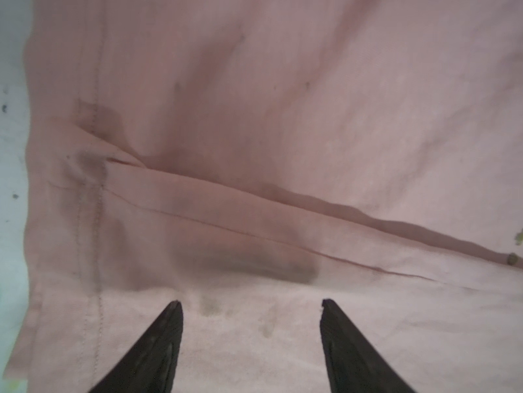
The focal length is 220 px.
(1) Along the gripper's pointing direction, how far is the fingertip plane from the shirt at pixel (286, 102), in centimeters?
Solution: 4.6 centimeters
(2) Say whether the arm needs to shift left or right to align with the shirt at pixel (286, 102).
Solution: right
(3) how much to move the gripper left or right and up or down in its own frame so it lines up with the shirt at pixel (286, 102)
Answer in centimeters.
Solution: 1.7 centimeters to the right, then 7.6 centimeters up
